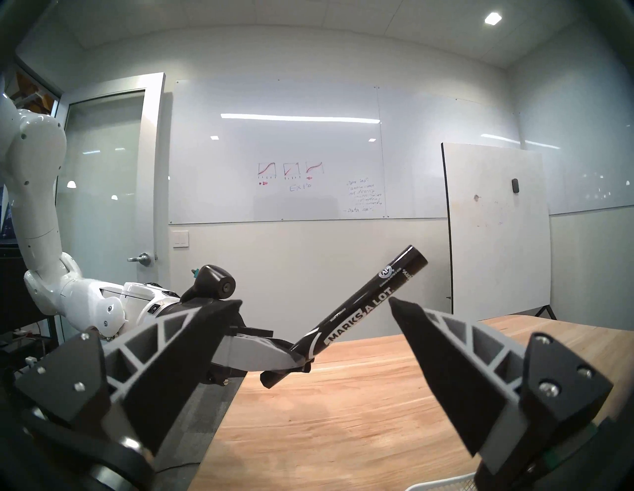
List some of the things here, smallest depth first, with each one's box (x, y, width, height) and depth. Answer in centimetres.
1. glass door: [55, 73, 110, 212], 170.5 cm
2. white light switch: [171, 230, 18, 18], 179.7 cm
3. wall-mounted whiteboard: [443, 143, 108, 177], 186.3 cm
4. wall-mounted whiteboard: [169, 79, 217, 145], 188.5 cm
5. wall-mounted whiteboard: [378, 86, 142, 132], 210.1 cm

